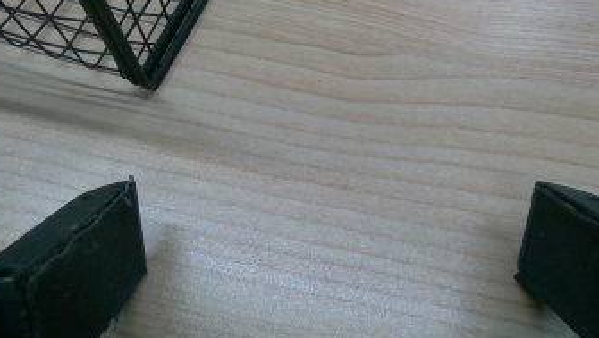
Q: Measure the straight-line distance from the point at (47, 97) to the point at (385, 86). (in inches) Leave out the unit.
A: 4.1
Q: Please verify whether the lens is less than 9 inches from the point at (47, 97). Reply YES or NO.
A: YES
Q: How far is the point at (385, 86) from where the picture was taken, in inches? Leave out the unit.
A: 4.7
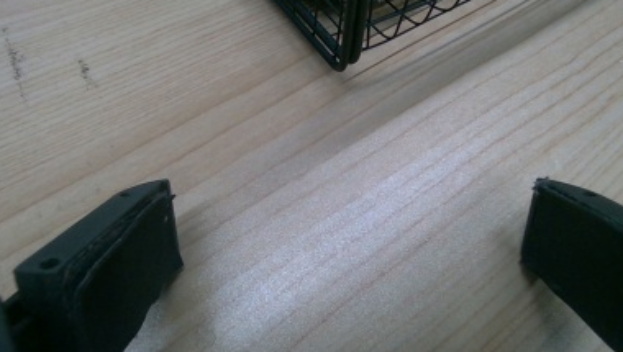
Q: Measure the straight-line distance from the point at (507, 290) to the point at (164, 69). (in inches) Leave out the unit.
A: 5.0
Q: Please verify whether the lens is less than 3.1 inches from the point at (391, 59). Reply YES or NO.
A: NO
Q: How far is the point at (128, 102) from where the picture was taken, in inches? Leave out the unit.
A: 4.7
